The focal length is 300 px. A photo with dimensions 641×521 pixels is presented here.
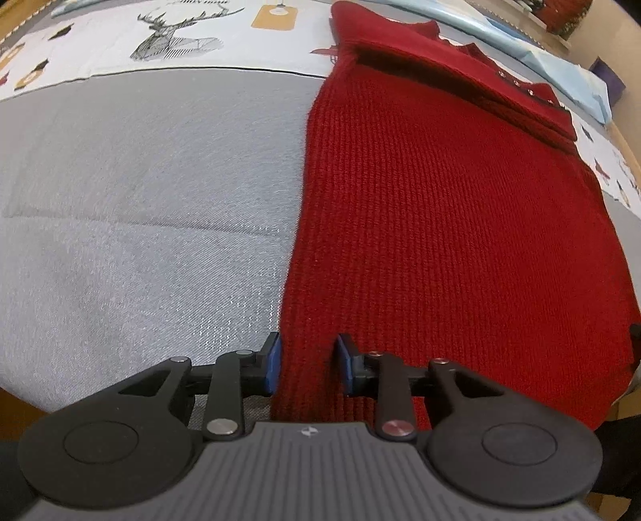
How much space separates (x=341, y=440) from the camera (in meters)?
0.056

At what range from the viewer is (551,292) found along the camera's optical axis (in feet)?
0.662

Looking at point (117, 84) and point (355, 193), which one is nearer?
point (355, 193)

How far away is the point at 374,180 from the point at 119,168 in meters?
0.206

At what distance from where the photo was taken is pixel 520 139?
0.991 ft

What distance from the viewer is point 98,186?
188 mm

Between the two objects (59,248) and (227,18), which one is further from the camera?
(227,18)

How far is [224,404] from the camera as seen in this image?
6.9 cm

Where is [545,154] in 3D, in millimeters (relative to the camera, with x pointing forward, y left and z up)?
(308, -336, 164)

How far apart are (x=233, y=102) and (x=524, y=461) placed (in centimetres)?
30.6

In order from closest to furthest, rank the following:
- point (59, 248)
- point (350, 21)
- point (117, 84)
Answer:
point (59, 248) < point (117, 84) < point (350, 21)

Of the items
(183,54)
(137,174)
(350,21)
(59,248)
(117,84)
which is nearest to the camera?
(59,248)

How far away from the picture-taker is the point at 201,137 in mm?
221

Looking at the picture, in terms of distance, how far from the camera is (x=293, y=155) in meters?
0.229

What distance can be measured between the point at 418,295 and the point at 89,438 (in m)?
0.182

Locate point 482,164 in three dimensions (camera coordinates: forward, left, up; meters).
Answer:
(0.248, -0.168, 0.103)

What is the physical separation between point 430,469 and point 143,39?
0.504 m

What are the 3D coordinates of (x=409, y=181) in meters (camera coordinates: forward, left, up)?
(0.218, -0.076, 0.068)

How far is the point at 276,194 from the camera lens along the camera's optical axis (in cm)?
21.1

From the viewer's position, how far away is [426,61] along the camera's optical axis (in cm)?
28.0

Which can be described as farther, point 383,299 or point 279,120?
point 279,120

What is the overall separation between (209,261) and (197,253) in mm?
10

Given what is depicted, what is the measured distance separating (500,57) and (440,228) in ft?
2.238
